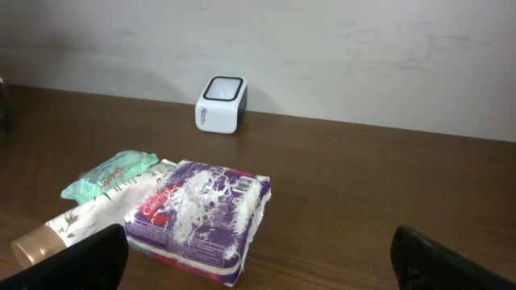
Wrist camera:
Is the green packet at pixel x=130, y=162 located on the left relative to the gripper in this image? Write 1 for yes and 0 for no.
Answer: 1
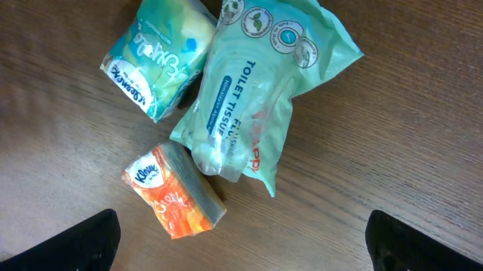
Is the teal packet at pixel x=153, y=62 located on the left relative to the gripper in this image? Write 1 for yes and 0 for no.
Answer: 1
